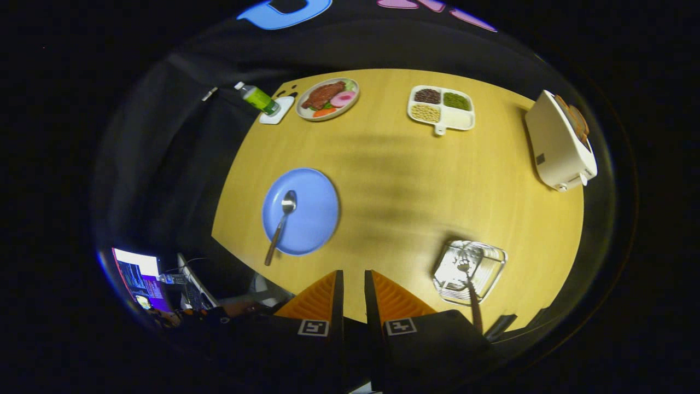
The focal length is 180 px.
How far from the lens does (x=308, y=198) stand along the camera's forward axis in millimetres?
383

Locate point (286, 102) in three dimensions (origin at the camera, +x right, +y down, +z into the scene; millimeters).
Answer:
(-246, -423, 514)

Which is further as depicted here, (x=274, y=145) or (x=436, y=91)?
(x=274, y=145)

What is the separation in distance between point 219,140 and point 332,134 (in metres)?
0.769

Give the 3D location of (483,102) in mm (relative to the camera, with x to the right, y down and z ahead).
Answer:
(333, -303, 298)

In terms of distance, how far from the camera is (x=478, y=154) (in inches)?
11.34

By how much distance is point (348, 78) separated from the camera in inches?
16.88

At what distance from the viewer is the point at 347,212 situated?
0.350 meters

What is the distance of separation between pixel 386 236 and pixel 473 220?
0.165 meters

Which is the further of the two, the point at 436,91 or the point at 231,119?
the point at 231,119

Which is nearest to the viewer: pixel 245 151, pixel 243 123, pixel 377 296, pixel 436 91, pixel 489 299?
pixel 377 296

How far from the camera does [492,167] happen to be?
0.273 meters

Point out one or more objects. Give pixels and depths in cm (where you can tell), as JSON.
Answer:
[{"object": "white coaster", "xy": [275, 119], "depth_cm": 50.4}, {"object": "wire cutlery holder", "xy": [470, 271]}, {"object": "spoon", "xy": [280, 224], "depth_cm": 37.5}, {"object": "blue plate", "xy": [314, 219], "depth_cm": 36.7}, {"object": "wooden table", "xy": [415, 181], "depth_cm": 32.2}, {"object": "white toaster", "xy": [558, 143]}]

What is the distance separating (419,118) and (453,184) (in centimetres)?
18.5

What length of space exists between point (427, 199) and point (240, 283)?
4.516 ft

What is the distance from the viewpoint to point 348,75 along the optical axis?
0.469 meters

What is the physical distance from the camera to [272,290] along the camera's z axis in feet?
3.358

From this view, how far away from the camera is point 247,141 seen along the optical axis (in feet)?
1.779
